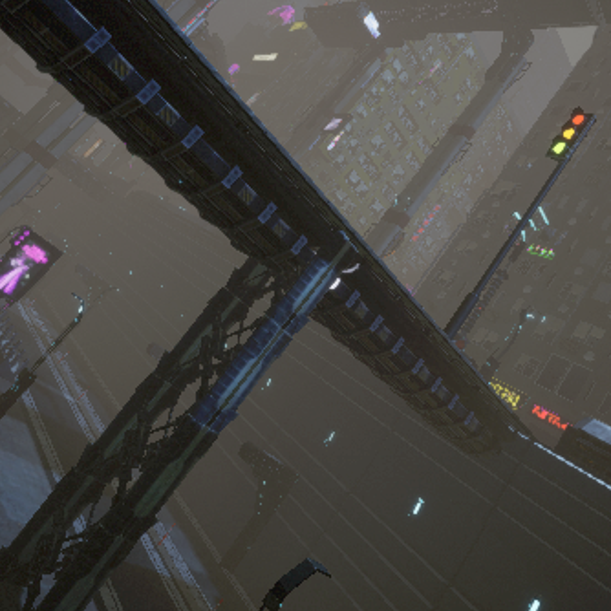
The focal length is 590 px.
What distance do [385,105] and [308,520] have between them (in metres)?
59.5

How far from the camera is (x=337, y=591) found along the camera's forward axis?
83.7 feet

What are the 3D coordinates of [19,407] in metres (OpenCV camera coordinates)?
(-12.65, 4.21, 28.85)

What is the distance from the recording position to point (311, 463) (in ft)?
97.2

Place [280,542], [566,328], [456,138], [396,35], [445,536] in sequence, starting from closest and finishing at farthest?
1. [445,536]
2. [280,542]
3. [566,328]
4. [456,138]
5. [396,35]

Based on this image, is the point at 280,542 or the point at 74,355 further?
the point at 74,355

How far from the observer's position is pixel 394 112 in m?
75.5

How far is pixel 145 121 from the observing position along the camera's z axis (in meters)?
12.7

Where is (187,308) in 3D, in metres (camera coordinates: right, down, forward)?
(-8.37, -0.14, 44.21)

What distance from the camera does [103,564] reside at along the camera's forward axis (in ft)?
50.2

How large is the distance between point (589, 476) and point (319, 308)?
12302 millimetres

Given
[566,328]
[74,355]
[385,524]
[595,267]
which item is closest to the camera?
[385,524]

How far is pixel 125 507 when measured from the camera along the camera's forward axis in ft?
49.6

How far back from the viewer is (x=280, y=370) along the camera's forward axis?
3476 centimetres

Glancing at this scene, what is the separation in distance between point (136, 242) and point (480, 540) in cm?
4230

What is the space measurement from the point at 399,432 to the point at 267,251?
14907 millimetres

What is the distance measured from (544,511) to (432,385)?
21.9 ft

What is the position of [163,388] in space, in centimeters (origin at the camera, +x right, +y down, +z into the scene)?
(-392, 219, 1774)

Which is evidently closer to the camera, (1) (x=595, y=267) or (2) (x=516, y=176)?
(1) (x=595, y=267)

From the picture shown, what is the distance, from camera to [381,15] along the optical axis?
53528mm

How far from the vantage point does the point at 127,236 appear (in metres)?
57.7

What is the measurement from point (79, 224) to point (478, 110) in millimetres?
46212

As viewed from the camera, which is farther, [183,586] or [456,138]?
[456,138]
